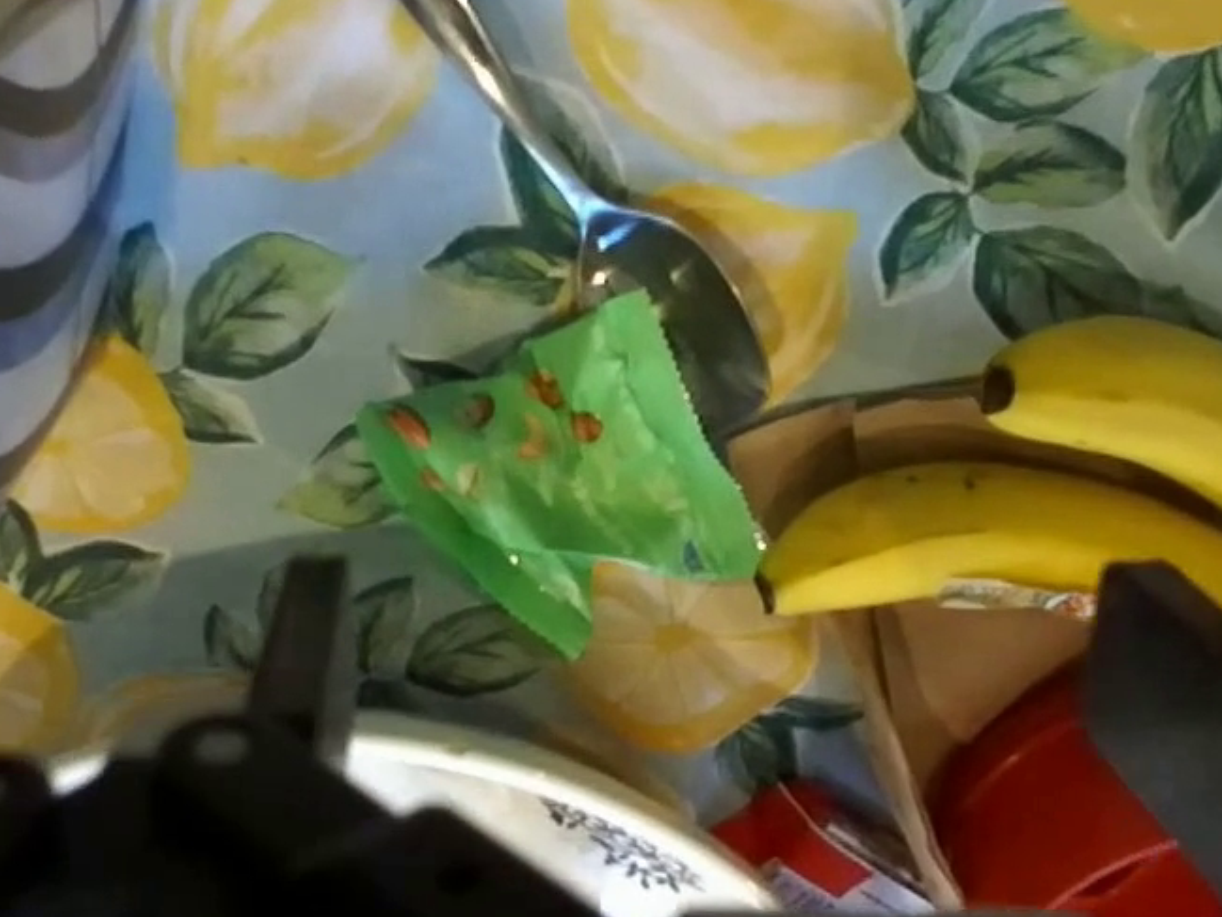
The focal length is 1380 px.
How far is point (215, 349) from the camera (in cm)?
38.0
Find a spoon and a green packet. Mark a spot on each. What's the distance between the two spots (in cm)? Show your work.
Spoon: at (637, 257), depth ~ 34.5 cm
Green packet: at (552, 473), depth ~ 35.6 cm
Difference in the image plane ~ 5.8 cm
Depth difference = 35.6 - 34.5 = 1.1 cm
Distance = sqrt(difference in the image plane**2 + depth difference**2) = sqrt(5.8**2 + 1.1**2) = 5.9 cm
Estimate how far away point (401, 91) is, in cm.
33.9
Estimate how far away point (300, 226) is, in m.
0.360
